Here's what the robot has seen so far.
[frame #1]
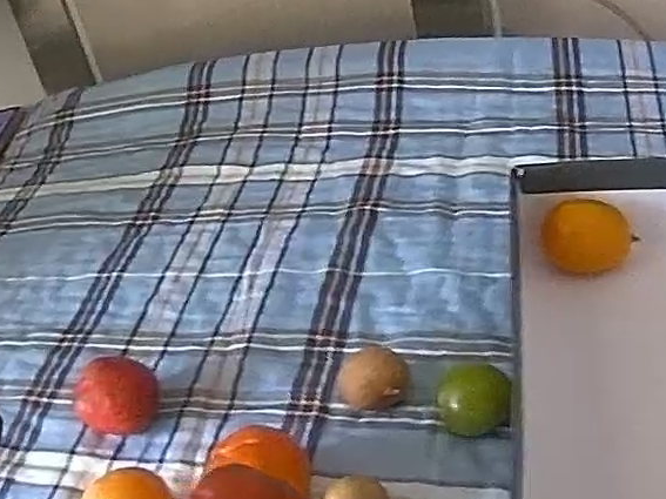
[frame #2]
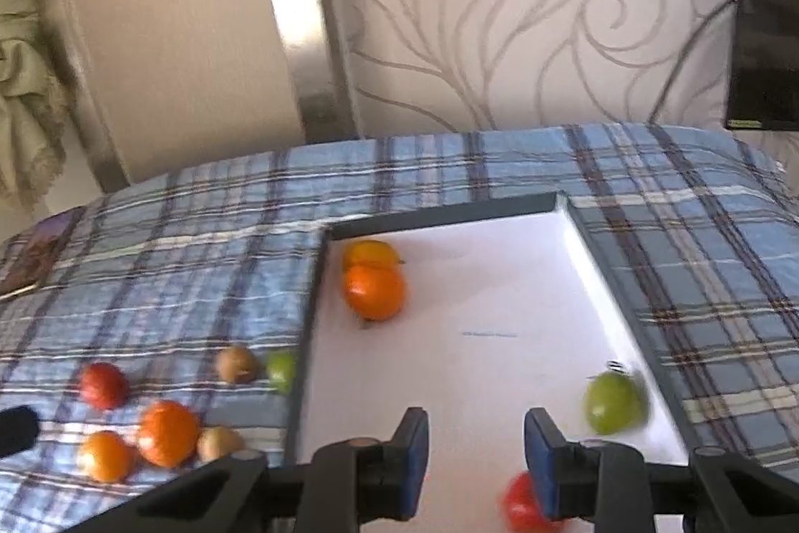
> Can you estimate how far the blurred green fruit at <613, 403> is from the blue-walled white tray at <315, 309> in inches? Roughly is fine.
Best guess: 7 in.
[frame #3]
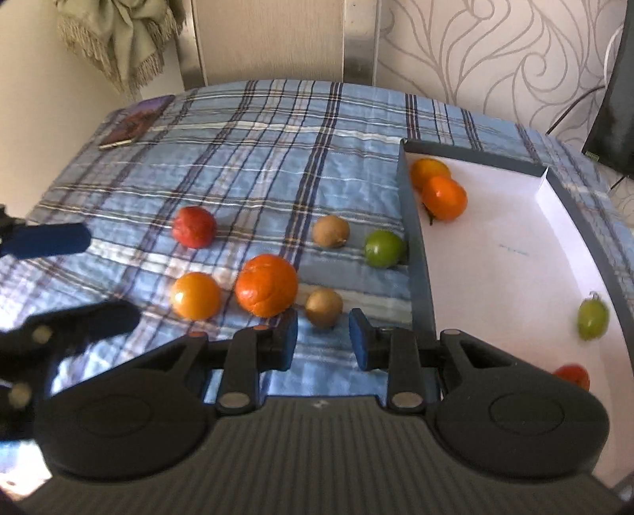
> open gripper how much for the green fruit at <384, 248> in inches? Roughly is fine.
Around 1 in across.
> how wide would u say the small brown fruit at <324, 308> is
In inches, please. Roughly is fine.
Something like 1 in.
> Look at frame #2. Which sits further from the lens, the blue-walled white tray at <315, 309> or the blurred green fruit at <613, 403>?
That's the blue-walled white tray.
